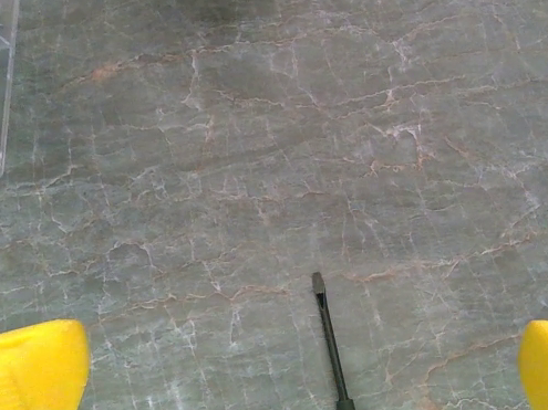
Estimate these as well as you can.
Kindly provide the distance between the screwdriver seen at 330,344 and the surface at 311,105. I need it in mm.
151 millimetres
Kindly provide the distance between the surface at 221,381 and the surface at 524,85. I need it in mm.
278 millimetres
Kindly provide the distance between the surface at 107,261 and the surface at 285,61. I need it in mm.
174 millimetres
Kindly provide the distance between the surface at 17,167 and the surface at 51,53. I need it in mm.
88 millimetres
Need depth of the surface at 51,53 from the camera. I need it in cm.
30.3 centimetres
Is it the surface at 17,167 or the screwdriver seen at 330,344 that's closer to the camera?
the screwdriver seen at 330,344
